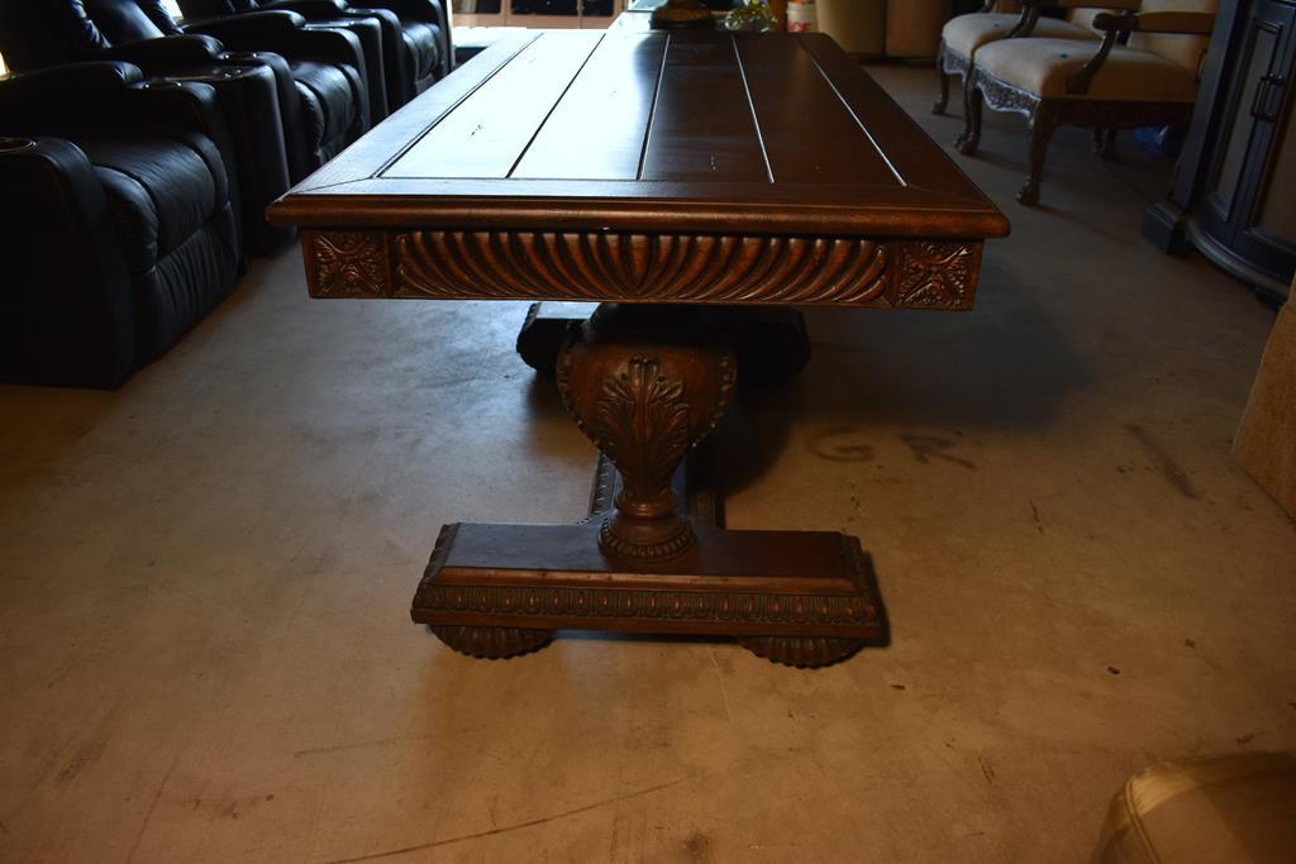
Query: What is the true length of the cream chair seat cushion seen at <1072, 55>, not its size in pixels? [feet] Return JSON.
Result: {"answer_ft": 2.2}
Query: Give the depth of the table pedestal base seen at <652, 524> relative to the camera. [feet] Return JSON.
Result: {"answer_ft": 7.8}
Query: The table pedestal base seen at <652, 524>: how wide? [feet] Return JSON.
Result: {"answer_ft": 2.2}
